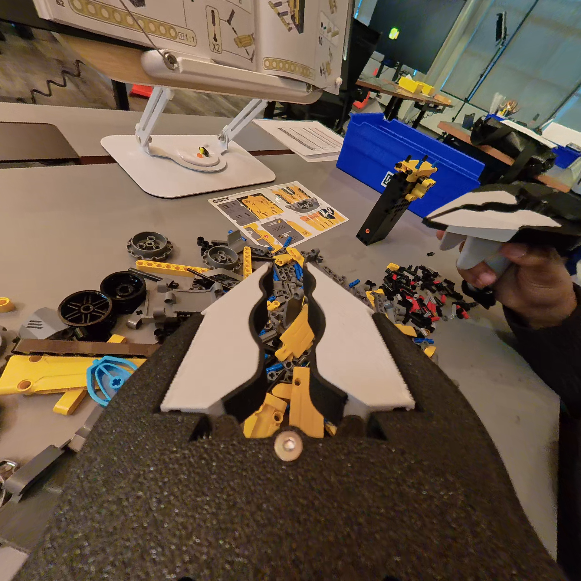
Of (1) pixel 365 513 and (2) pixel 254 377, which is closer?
(1) pixel 365 513

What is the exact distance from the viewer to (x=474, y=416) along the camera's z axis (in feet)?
0.202

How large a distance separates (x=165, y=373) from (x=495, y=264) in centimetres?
32.4

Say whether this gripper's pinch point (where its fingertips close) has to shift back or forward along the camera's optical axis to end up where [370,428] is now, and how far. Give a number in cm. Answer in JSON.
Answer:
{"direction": "back", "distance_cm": 8.9}

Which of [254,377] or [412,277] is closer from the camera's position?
[254,377]

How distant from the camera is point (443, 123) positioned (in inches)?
55.98

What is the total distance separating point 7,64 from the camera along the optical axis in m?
1.939

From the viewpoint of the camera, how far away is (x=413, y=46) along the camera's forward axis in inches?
177.44

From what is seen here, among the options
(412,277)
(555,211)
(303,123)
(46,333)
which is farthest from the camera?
(303,123)

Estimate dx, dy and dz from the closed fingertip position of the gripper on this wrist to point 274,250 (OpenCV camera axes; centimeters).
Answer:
(-2.1, -3.6, 15.6)

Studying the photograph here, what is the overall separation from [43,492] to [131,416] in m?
0.119

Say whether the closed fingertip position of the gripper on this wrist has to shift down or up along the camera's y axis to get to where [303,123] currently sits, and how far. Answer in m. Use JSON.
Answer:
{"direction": "up", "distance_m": 0.483}

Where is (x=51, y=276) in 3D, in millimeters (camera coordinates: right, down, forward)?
(-198, -12, 203)

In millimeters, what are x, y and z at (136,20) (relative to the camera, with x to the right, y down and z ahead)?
(-120, -210, 190)

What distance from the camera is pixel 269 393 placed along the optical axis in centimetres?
18.7

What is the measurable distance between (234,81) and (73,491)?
0.327 m

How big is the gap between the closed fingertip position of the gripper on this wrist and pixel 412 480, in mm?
120

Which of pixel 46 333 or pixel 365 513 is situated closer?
pixel 365 513

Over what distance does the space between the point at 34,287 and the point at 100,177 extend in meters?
0.177

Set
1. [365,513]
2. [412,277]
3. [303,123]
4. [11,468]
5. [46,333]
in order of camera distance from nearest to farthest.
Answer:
1. [365,513]
2. [11,468]
3. [46,333]
4. [412,277]
5. [303,123]

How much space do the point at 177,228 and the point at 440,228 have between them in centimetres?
27.0

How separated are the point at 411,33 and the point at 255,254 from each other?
6616 mm

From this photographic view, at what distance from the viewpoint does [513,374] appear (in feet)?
0.948

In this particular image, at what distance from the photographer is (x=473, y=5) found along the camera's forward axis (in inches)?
184.89

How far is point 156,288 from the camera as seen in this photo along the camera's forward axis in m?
0.222

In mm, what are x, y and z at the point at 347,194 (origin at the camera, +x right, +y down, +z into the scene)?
(113, -192, 486)

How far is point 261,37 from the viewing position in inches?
10.39
